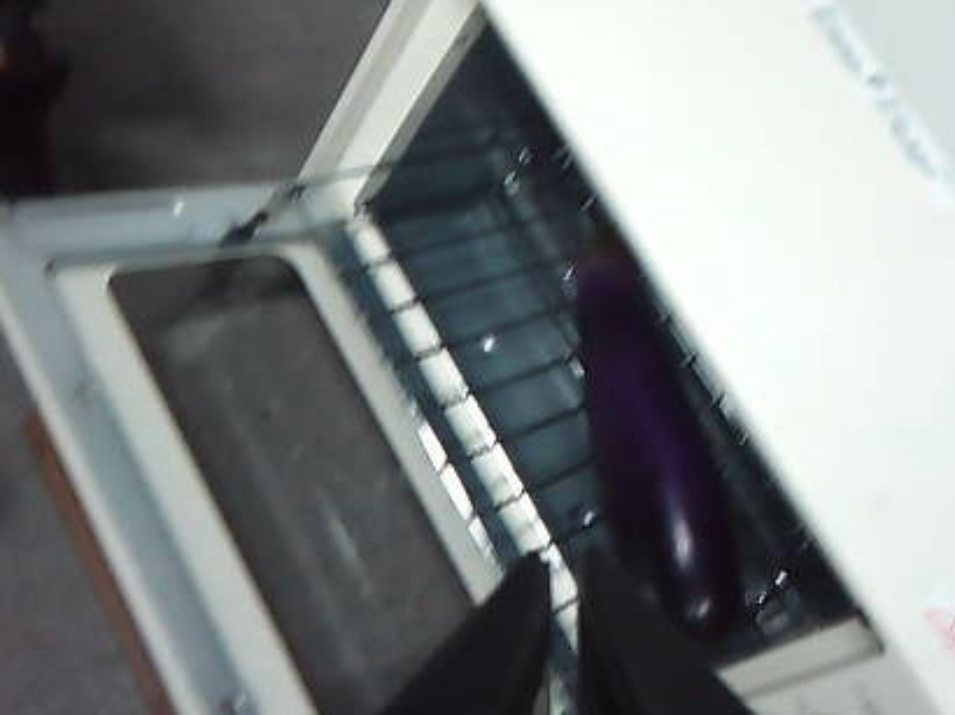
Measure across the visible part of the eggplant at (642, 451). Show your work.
Real span ≈ 4.8 cm
Opposite edges: (596, 470), (702, 428)
Span in the image = √((702 - 596)² + (470 - 428)²) = 114 px
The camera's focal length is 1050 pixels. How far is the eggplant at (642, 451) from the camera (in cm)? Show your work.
Distance from the camera = focal length · real span / span in the image = 1050 · 4.8 / 114 = 44.2 cm
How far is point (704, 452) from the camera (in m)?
0.41
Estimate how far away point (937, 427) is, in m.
0.38
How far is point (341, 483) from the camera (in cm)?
47.9
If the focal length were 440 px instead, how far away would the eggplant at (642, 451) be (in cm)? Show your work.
Distance from the camera = focal length · real span / span in the image = 440 · 4.8 / 114 = 18.5 cm
